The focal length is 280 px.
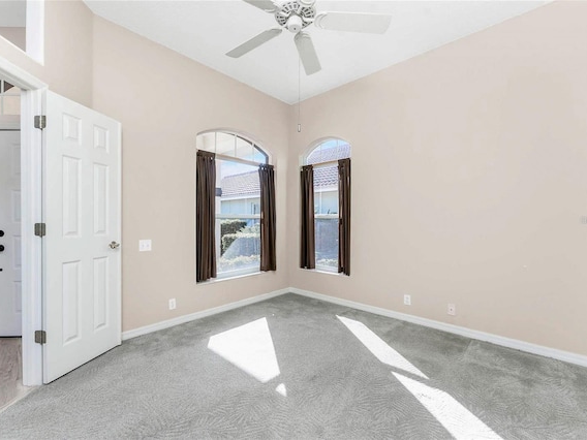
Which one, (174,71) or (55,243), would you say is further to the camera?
(174,71)

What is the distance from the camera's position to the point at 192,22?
9.16ft

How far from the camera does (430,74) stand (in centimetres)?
326

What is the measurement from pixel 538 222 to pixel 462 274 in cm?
84

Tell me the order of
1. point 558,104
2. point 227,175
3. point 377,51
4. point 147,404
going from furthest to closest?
point 227,175, point 377,51, point 558,104, point 147,404

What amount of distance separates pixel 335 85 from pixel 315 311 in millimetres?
3256

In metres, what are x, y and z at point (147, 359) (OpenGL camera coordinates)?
(-1.30, -1.25, -2.44)

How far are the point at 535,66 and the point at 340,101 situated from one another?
2.16m

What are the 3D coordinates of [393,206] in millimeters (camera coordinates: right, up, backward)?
(1277, 179, -3581)

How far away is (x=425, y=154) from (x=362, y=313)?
7.12 feet

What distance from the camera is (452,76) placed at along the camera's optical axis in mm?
3110

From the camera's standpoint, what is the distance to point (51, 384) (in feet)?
6.70

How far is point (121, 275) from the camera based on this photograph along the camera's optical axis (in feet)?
9.20

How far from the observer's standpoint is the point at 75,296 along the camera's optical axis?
229 cm

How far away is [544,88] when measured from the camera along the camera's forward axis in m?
2.61

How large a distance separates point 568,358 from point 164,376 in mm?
3470

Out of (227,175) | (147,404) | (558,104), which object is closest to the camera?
(147,404)

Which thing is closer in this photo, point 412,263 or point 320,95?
point 412,263

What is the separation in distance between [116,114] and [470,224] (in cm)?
391

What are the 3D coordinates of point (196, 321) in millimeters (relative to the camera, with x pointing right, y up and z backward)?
(-1190, -1250, -3375)

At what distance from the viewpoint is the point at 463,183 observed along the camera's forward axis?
3.05 metres

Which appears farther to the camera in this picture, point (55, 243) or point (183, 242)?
point (183, 242)

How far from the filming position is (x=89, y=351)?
238 centimetres
